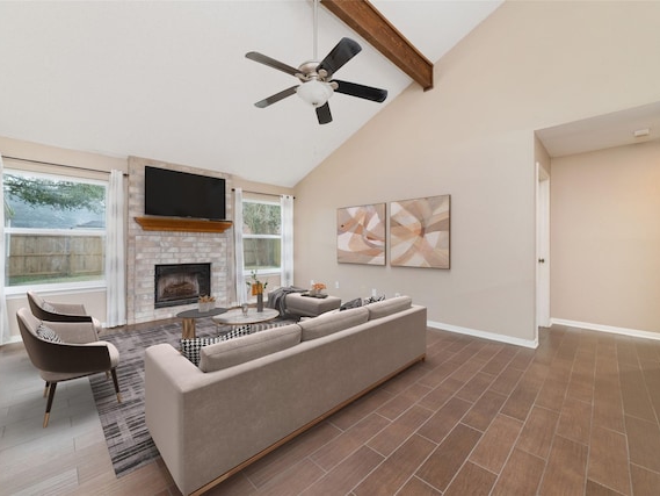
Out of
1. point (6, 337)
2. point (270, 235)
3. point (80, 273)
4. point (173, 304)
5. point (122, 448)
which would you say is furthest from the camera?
point (270, 235)

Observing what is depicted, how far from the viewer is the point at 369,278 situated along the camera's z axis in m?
5.63

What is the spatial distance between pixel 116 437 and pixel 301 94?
2.99 metres

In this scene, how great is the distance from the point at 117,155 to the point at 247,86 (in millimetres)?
2532

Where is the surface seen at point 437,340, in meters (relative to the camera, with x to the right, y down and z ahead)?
(1.51, 1.31, 4.07)

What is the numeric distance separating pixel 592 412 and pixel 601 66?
12.1 feet

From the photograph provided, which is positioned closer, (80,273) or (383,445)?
(383,445)

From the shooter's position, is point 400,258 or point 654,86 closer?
point 654,86

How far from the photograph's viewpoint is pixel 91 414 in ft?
7.34

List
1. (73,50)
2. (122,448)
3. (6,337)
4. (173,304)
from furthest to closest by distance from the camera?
(173,304), (6,337), (73,50), (122,448)

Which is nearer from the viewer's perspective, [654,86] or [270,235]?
[654,86]

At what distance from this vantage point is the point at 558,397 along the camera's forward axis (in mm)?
2573

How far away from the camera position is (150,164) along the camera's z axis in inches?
194

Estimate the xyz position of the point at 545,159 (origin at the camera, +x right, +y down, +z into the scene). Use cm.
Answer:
(334, -137, 453)

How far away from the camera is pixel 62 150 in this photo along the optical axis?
13.8 feet

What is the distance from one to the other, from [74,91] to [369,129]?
15.0 feet

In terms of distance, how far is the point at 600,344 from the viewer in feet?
12.7

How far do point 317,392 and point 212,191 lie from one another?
15.6 ft

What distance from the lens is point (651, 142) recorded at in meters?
4.08

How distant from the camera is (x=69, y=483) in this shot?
1.57 metres

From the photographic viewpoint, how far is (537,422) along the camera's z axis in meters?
2.22

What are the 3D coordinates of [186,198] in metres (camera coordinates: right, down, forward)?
(-2.72, -0.94, 5.27)

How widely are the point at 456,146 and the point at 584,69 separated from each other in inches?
61.4
